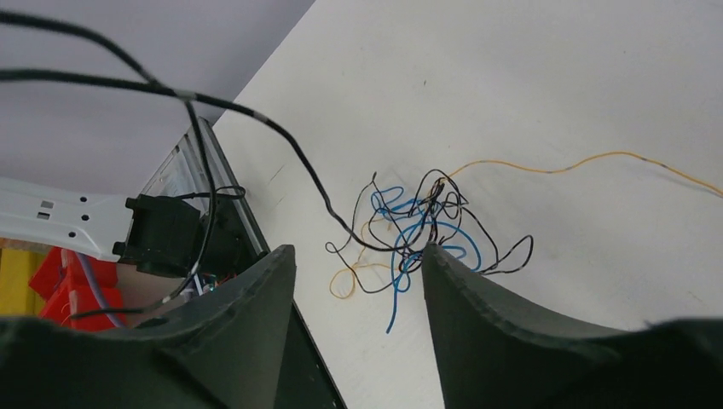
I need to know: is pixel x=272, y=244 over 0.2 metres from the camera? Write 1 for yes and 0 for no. 1
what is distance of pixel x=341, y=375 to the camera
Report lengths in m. 0.361 metres from the camera.
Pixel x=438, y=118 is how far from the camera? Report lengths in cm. I'd estimate 38.8 centimetres.
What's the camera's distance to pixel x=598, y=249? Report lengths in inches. Maybe 10.8 inches.
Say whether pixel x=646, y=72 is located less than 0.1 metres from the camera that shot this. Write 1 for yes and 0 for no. 0
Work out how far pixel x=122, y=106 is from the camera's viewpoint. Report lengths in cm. About 59.4 centimetres.
